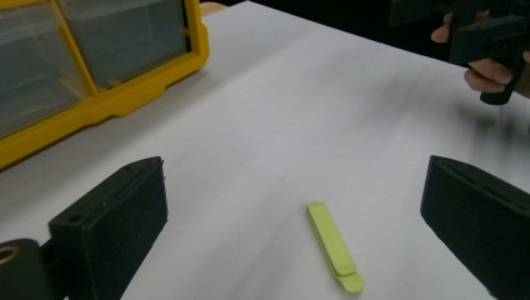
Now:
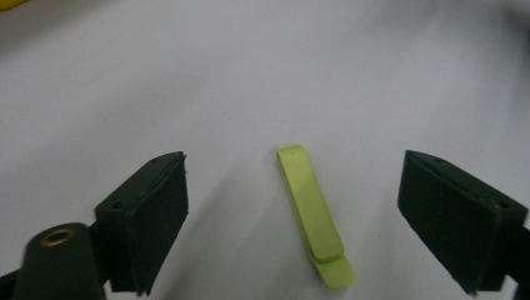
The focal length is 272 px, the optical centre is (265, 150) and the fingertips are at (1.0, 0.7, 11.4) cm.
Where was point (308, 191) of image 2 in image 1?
[329, 231]
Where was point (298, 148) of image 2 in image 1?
[320, 204]
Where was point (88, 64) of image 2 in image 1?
[177, 150]
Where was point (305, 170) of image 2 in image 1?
[326, 217]
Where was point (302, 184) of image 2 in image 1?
[325, 226]
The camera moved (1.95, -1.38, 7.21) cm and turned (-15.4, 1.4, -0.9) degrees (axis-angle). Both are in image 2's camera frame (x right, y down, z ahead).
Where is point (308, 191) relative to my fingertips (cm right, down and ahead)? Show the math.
Same point in image 1: (329, 231)
Lens distortion: small
Without the rotation = (329, 231) rotated by (15.4, -1.4, 0.9) degrees = (319, 156)
Shift in y = 156 - 191 = -35 px
Pixels from centre = 156 - 150 = 6 px
Depth = (focal length * move down - pixels from centre * move ahead) / shift = (272 * (-1.38) - 6 * 7.21) / (-35) = (-375.36 - 43.26) / (-35) = -418.62 / (-35) = 12.0 cm
Right of the camera = (x - centre x) * depth / focal length = (308 - 265) * 12.0 / 272 = 1.9 cm
Down from the camera = (y - centre y) * depth / focal length = (191 - 150) * 12.0 / 272 = 1.8 cm
From the fingertips = (right, down, depth) - fingertips = (1.9, 1.8, 12.0) - (1.0, 0.7, 11.4) = (0.9, 1.1, 0.6) cm
Would closing now pinch that exact spot? maybe
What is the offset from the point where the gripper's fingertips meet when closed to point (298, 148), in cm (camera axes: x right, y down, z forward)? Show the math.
Same point in image 1: (320, 204)
Lens distortion: small
Without the rotation = (320, 204) rotated by (15.4, -1.4, 0.9) degrees = (312, 131)
Shift in y = 131 - 148 = -17 px
Pixels from centre = 131 - 150 = -19 px
Depth = (focal length * move down - pixels from centre * move ahead) / shift = (272 * (-1.38) - (-19) * 7.21) / (-17) = (-375.36 - (-136.99)) / (-17) = -238.37 / (-17) = 14.0 cm
Right of the camera = (x - centre x) * depth / focal length = (298 - 265) * 14.0 / 272 = 1.7 cm
Down from the camera = (y - centre y) * depth / focal length = (148 - 150) * 14.0 / 272 = -0.1 cm
From the fingertips = (right, down, depth) - fingertips = (1.7, -0.1, 14.0) - (1.0, 0.7, 11.4) = (0.7, -0.8, 2.6) cm
Would closing now pinch that exact spot? no
